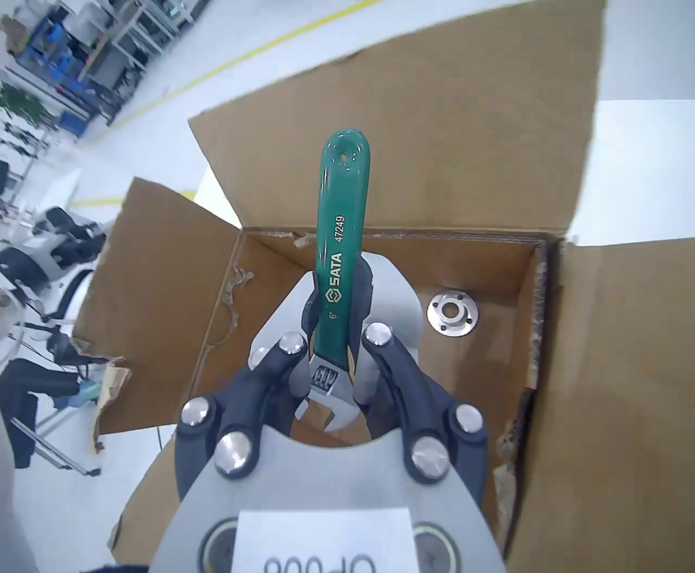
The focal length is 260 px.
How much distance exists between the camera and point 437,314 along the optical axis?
31.9 centimetres

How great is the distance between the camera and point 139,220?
8.92 inches

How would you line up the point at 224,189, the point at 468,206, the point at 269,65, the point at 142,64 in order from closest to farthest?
1. the point at 468,206
2. the point at 224,189
3. the point at 269,65
4. the point at 142,64

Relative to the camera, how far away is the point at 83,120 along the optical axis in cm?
462.0

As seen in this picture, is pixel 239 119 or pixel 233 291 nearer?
pixel 239 119

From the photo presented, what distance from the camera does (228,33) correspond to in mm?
2676

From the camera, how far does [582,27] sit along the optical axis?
0.330 feet

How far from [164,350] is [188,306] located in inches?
1.87

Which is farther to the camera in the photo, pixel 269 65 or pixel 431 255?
pixel 269 65

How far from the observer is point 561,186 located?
0.469 feet

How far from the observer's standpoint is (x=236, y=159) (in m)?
0.24

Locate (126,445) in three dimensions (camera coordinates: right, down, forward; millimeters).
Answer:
(-1269, 1031, 1439)

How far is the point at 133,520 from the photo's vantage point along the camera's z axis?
0.705ft

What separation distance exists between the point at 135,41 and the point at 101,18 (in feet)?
2.26

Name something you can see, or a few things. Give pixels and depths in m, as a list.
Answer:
- small metal disc [452, 313]: 0.315 m
- wrench [343, 217]: 0.123 m
- cardboard box [434, 135]: 0.159 m

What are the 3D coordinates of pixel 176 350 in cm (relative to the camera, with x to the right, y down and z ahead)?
(-16.8, 8.0, 26.0)

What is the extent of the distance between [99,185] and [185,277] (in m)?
4.18

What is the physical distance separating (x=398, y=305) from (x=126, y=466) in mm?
2117
